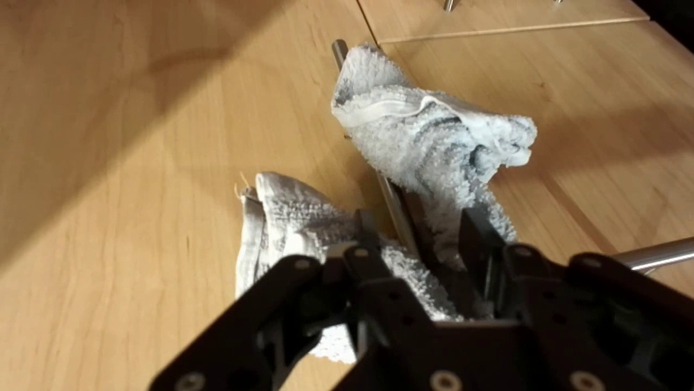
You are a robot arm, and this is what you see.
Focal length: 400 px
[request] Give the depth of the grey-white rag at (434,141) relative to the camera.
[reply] Close to 18.9 centimetres.
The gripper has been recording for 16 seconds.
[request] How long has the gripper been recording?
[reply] 16 seconds
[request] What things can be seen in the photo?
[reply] cloth, metal bars, wooden panels, black gripper
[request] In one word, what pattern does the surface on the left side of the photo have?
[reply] woodgrain
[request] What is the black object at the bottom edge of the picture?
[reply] a robot gripper
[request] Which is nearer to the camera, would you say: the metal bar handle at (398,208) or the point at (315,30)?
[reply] Going with the metal bar handle at (398,208).
